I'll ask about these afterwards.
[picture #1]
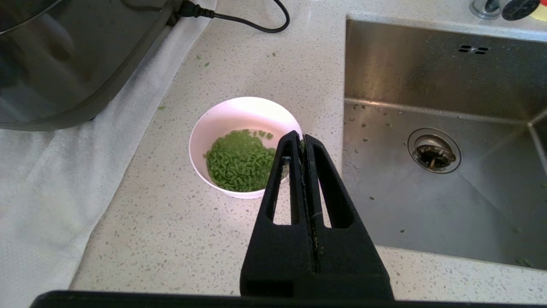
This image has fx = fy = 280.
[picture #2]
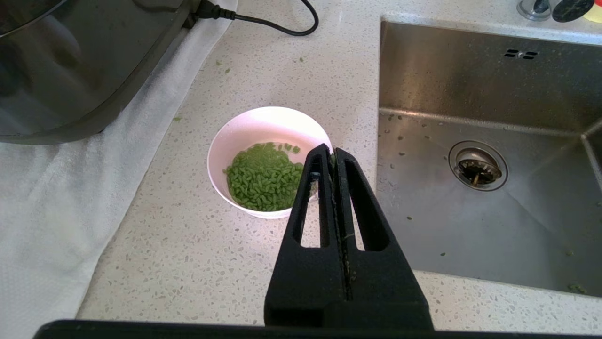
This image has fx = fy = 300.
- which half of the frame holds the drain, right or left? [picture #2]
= right
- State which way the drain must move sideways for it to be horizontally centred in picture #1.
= left
